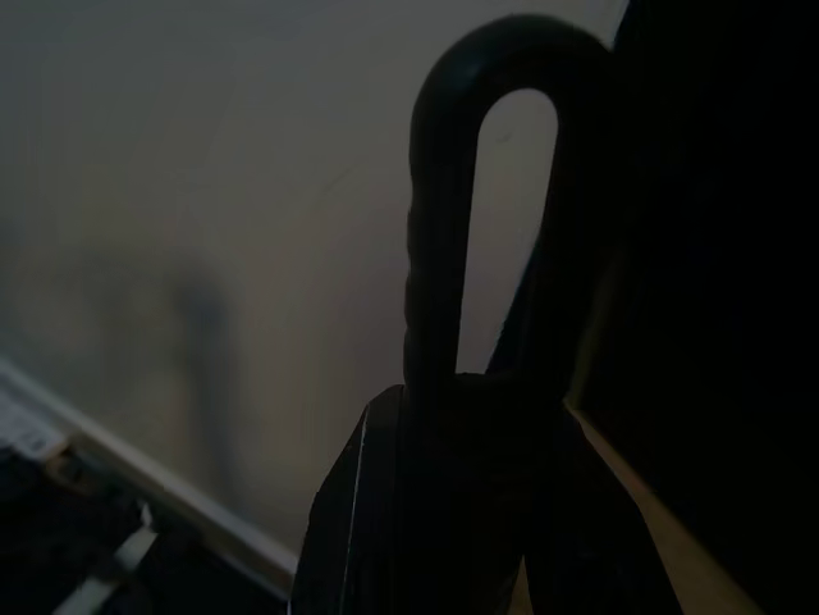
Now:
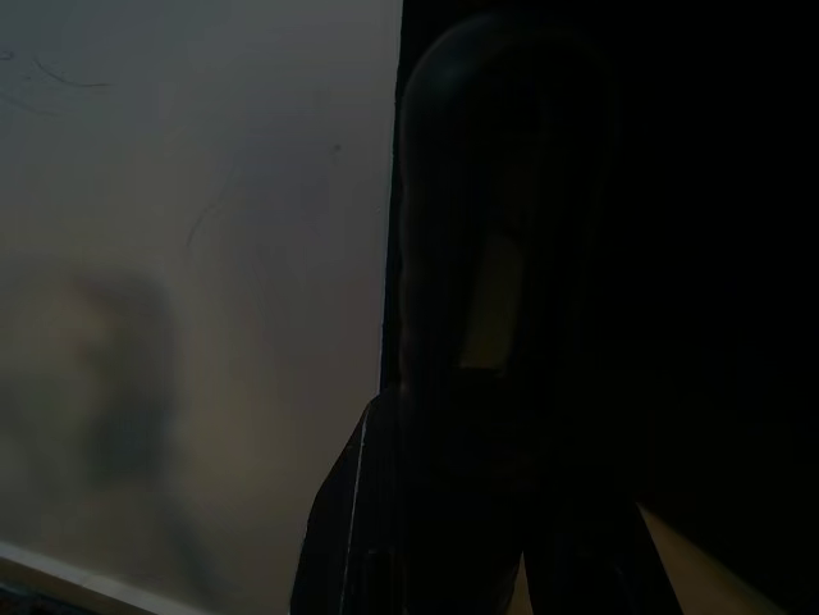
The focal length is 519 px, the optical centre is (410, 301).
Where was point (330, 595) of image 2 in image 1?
on the gripper
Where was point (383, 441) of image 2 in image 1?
on the gripper
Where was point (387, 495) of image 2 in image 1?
on the gripper
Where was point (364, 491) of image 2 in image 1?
on the gripper
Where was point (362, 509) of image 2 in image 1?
on the gripper
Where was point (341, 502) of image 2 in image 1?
on the gripper
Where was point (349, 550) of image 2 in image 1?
on the gripper
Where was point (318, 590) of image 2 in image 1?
on the gripper
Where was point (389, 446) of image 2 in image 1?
on the gripper
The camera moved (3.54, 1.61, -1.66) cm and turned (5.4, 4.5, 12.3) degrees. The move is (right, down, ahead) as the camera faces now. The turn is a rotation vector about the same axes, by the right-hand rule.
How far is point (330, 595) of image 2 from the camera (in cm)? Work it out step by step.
Same point in image 1: it moves with the camera, so can't triangulate
Depth ≈ 6.2 cm
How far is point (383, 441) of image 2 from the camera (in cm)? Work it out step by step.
Same point in image 1: it moves with the camera, so can't triangulate
Depth ≈ 7.4 cm
